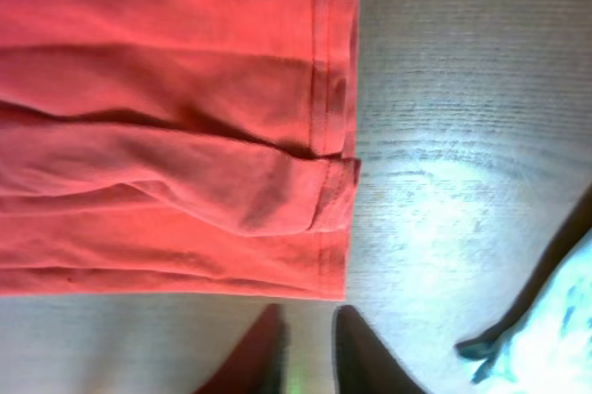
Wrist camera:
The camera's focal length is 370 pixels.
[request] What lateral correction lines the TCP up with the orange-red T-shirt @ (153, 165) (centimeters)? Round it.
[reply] Roughly 6 cm to the left.
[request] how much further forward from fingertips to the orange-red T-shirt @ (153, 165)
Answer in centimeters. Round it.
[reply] Around 7 cm forward.
